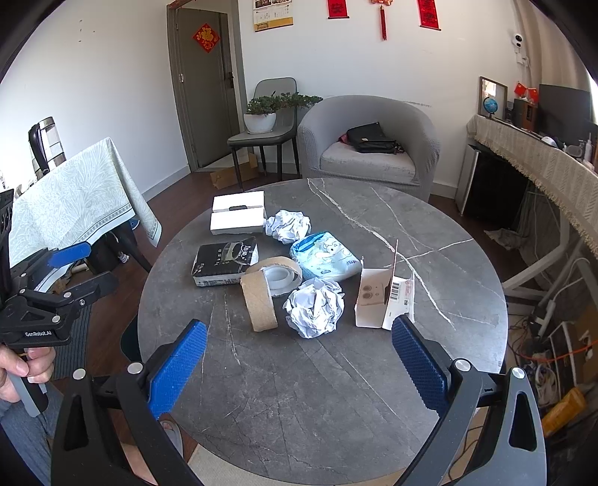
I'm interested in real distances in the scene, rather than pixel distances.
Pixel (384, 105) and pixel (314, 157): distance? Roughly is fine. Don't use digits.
sixty-eight centimetres

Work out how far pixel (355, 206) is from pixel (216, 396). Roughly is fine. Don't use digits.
thirty-three centimetres

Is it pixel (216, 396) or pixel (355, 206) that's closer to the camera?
pixel (216, 396)

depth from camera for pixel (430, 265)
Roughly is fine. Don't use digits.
twenty-six centimetres

